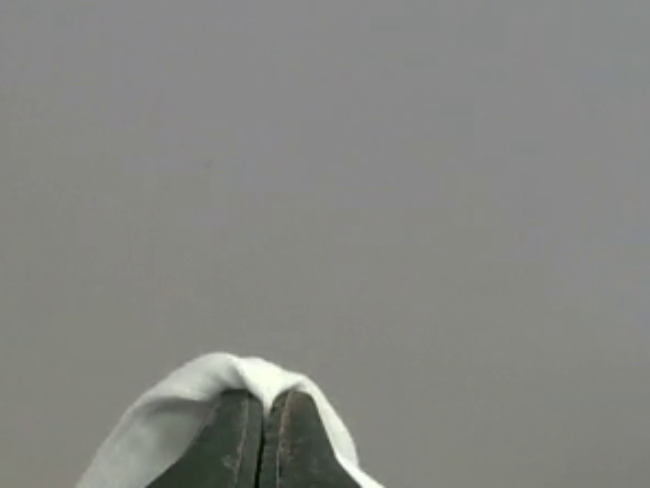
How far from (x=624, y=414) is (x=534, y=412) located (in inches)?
3.22

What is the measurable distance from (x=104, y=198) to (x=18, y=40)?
0.249ft

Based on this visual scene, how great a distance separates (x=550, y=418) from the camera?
1.905ft

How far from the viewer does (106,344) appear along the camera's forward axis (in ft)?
1.371

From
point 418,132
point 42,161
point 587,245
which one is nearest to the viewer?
point 42,161

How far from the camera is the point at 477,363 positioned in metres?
0.521

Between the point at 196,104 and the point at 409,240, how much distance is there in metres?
0.137

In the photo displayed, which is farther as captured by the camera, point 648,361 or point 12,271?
point 648,361

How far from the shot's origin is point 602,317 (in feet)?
1.739

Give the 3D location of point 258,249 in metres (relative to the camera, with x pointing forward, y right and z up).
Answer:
(0.413, -0.032, -0.003)

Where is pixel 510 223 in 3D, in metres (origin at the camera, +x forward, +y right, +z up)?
(0.455, 0.097, 0.010)

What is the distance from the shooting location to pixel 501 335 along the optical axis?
51.1 centimetres

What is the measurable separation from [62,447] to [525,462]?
0.328m

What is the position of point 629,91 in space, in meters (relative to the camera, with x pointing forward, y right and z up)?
(0.425, 0.147, 0.073)

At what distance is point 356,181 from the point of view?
40.7 centimetres

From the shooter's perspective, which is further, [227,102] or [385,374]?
[385,374]

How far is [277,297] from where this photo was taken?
0.436 meters

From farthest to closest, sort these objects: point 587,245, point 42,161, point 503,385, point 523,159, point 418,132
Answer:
point 503,385 > point 587,245 > point 523,159 > point 418,132 > point 42,161

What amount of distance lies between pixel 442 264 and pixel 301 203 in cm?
9.5

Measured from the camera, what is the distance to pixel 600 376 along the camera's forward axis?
0.568 m

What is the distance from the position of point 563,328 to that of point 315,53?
25.6cm

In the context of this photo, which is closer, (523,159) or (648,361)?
(523,159)

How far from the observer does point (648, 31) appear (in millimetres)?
407
